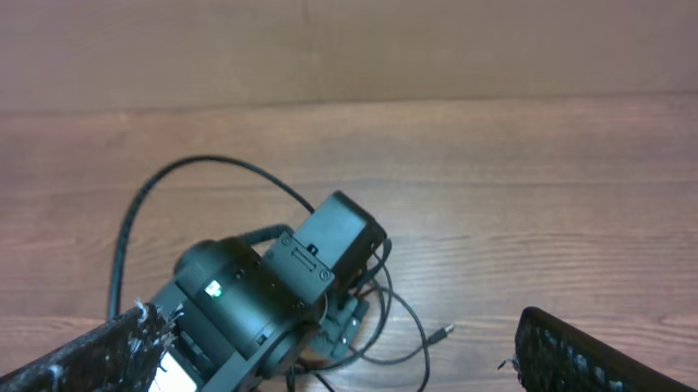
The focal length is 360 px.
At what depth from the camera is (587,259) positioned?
0.514 metres

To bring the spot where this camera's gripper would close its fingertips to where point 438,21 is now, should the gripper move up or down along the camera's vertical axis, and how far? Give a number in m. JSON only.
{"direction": "up", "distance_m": 0.277}

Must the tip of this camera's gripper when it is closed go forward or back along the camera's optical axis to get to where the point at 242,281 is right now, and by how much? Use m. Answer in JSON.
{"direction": "forward", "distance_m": 0.104}

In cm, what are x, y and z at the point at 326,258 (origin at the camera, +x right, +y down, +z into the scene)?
(-1.4, 4.6, 25.3)

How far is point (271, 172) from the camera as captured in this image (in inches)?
23.83

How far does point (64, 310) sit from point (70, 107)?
387mm

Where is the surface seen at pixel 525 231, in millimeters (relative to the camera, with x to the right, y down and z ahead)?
(273, 57, 537)

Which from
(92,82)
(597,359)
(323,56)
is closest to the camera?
(597,359)

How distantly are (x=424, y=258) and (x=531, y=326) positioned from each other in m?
0.452

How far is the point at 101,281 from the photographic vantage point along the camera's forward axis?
21.61 inches

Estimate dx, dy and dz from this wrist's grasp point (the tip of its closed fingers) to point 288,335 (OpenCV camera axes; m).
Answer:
(-0.031, 0.043, 0.098)

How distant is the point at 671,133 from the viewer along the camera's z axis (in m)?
0.585

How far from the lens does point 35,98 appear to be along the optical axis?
65.2 cm

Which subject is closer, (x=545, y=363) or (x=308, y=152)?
(x=545, y=363)

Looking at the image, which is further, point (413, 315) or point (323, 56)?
point (323, 56)

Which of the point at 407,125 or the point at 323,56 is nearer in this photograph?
the point at 323,56

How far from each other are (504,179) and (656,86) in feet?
1.062

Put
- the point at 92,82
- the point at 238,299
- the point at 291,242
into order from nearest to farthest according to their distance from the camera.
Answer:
the point at 238,299 → the point at 291,242 → the point at 92,82

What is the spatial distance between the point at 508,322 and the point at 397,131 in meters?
0.346

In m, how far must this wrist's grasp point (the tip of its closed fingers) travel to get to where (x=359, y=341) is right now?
0.433

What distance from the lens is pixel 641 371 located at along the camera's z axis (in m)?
0.062

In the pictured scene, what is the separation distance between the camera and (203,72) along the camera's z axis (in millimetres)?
588

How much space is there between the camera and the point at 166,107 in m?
0.670

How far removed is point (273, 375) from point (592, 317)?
1.585 ft

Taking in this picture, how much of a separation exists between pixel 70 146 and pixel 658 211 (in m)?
1.006

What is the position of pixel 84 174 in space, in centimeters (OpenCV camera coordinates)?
(-46.8, -3.5, 62.8)

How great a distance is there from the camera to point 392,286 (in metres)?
0.517
